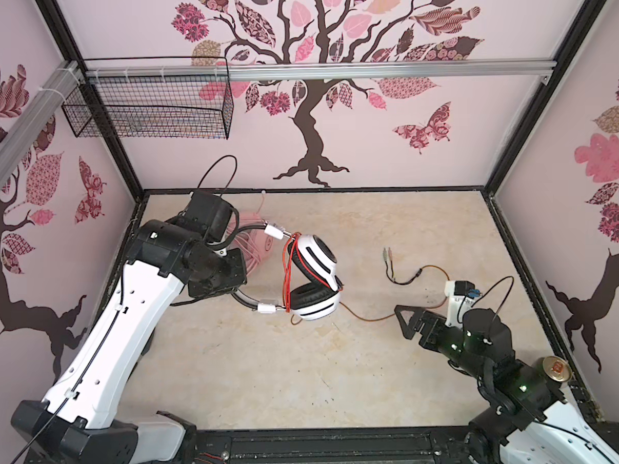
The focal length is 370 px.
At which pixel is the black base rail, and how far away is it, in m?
(450, 453), 0.749 m
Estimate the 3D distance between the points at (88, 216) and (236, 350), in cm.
53.4
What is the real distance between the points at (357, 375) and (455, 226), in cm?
56.3
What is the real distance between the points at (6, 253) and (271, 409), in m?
0.620
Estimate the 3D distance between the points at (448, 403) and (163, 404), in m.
0.634
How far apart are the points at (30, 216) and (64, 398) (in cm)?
54.2
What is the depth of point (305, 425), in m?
0.789
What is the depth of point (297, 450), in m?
0.765
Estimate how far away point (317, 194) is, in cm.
123.8
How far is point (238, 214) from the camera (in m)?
0.588
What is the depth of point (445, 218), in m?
1.168
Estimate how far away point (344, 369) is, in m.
0.869
